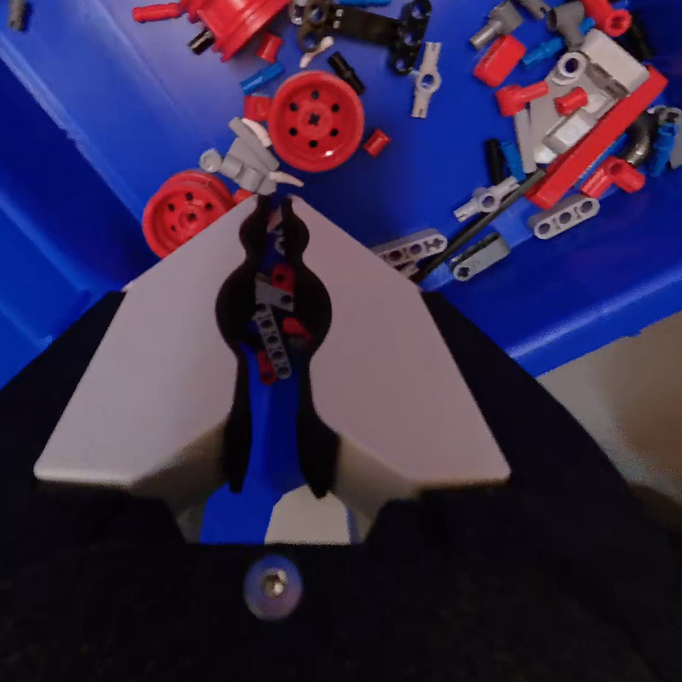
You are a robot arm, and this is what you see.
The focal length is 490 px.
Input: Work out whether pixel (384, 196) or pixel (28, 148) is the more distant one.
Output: Pixel (384, 196).
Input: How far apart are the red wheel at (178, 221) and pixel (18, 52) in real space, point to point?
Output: 7.9 centimeters.
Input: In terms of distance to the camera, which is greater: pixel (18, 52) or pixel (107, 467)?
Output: Pixel (18, 52).
